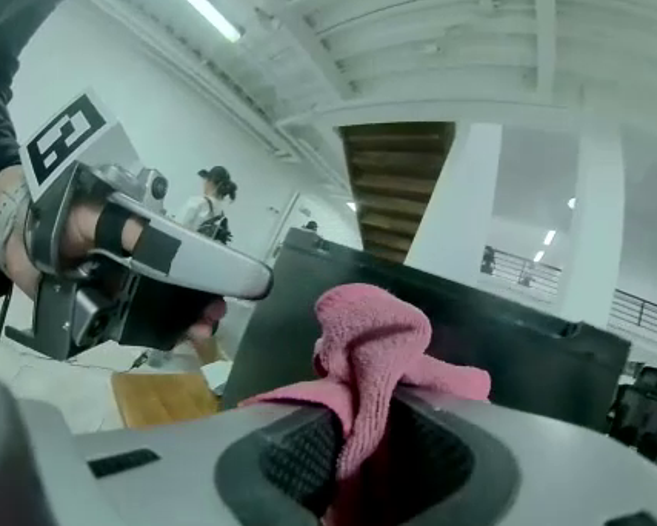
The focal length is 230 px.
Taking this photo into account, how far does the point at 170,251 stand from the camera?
4.91 inches

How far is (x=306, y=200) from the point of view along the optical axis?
13.968ft

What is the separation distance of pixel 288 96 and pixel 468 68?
6.764ft

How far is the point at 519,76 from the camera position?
3.373 ft

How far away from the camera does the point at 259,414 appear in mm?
74

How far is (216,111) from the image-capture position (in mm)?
2688

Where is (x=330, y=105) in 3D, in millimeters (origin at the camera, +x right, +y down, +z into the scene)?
(-30, -1616, 2147)

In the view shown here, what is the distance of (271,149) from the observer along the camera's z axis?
3.403 meters

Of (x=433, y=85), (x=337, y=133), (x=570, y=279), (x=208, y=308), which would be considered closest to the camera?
(x=208, y=308)

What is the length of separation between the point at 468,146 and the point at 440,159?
53.7 centimetres

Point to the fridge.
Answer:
(528, 331)

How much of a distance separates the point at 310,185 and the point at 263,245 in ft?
4.479

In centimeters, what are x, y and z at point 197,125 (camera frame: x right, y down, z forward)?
(-171.2, -173.3, 261.2)

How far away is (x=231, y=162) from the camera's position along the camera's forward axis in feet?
10.171

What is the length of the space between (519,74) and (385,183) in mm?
1767

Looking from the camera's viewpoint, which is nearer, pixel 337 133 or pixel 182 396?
pixel 182 396

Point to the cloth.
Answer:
(370,343)

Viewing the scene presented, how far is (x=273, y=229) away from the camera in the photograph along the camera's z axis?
396.6 centimetres

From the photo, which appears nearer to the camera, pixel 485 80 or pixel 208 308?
pixel 208 308
